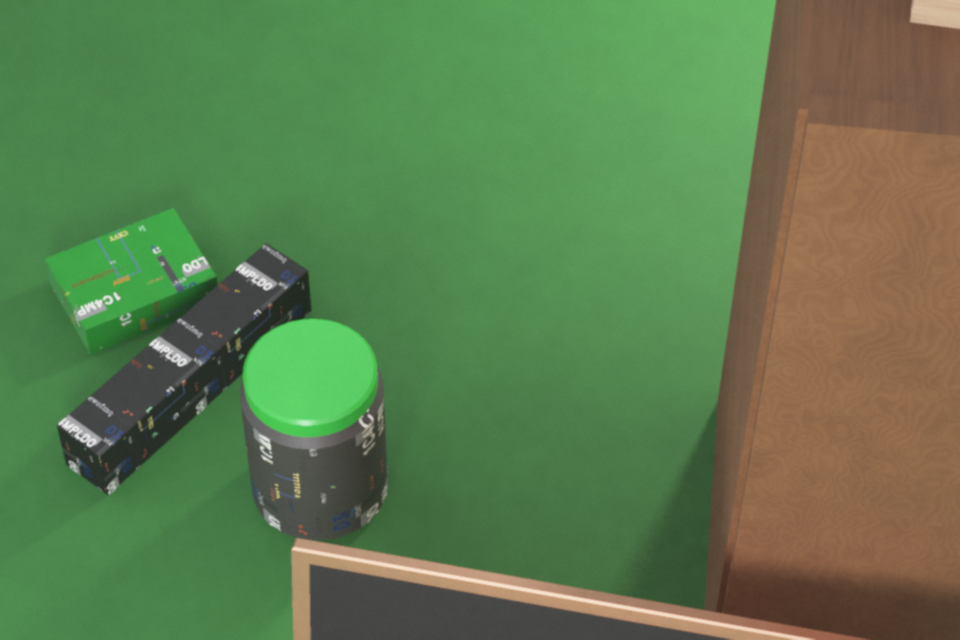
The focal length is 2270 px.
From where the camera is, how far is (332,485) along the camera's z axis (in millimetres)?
1298

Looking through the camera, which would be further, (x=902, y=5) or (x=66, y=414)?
(x=66, y=414)

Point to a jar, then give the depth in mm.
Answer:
(315, 429), 1259 mm

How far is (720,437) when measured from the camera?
1320 mm

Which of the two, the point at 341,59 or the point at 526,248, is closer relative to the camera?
the point at 526,248

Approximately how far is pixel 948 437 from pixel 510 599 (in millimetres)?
223

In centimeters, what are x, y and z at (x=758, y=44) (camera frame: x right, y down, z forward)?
(19.8, -19.6, 161.1)

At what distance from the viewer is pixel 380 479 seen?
52.53 inches

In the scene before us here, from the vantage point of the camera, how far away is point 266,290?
141.2 cm

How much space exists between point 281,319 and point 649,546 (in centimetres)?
27.5

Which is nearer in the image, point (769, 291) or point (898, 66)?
point (898, 66)

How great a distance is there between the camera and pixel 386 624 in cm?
112.3

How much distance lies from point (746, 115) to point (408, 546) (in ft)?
1.38

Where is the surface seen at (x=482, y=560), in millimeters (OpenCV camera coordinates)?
(1, 142, 1339)

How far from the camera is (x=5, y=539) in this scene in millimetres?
1346

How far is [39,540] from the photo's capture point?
1.35 metres

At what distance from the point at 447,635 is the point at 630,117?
0.55 m

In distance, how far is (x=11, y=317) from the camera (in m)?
1.45
